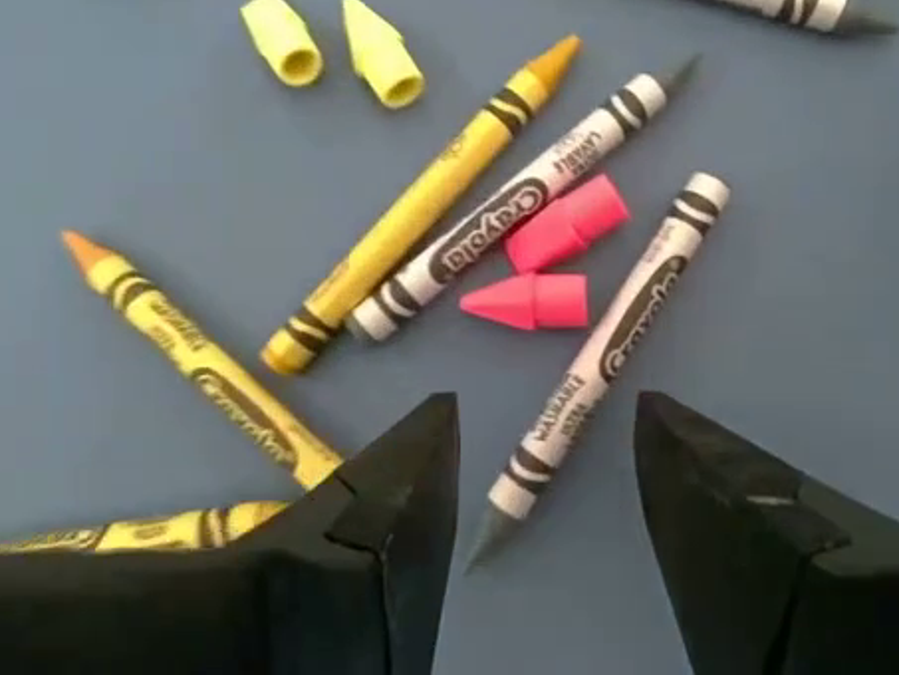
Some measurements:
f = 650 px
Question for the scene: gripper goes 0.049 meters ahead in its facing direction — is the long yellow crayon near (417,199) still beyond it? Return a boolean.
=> False
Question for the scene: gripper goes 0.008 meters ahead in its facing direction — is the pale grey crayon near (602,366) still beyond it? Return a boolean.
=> True
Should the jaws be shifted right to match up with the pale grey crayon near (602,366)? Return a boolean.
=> True
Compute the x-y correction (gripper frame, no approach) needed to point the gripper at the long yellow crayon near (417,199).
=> Left 0.026 meters, up 0.032 meters
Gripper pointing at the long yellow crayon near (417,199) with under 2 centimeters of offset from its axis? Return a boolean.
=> False
